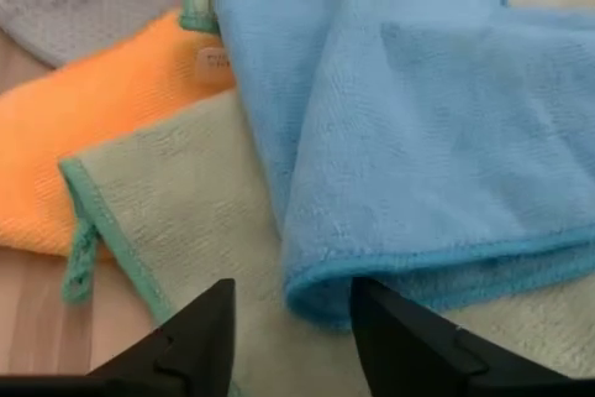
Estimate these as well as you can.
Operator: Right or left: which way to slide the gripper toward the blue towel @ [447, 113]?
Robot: right
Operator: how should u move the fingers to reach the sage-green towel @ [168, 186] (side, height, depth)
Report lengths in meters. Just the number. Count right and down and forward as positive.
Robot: -0.040, -0.019, 0.041
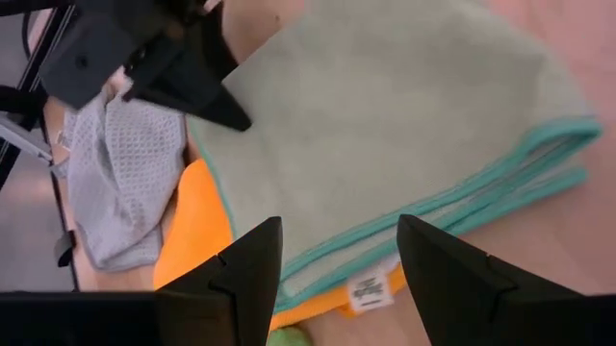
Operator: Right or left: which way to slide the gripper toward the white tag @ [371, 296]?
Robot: right
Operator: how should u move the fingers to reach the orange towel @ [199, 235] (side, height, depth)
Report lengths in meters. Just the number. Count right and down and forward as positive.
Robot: -0.104, 0.086, 0.133
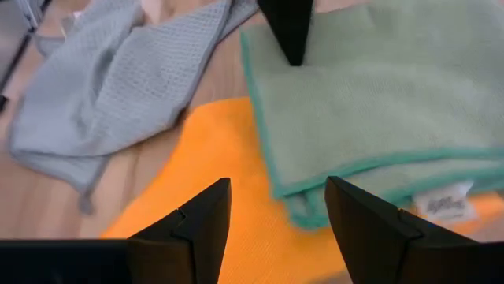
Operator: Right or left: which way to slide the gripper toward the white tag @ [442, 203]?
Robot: right
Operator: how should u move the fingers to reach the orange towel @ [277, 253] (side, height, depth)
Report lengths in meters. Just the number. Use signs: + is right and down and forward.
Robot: 0.006, 0.071, 0.035
